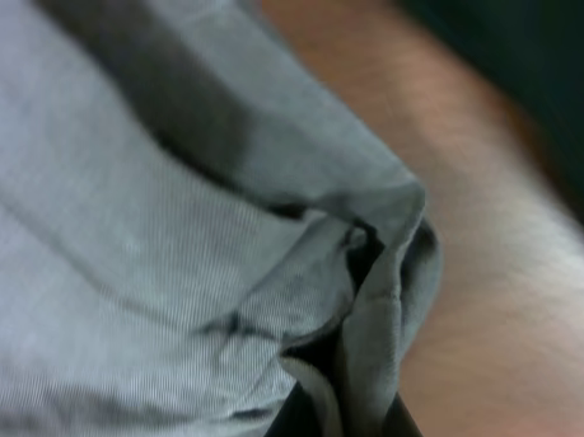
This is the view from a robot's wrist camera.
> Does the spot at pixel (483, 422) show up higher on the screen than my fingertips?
no
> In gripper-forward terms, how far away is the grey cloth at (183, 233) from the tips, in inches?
0.4 in
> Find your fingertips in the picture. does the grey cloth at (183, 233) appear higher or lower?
higher
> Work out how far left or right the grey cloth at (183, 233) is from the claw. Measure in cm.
3.4 cm left
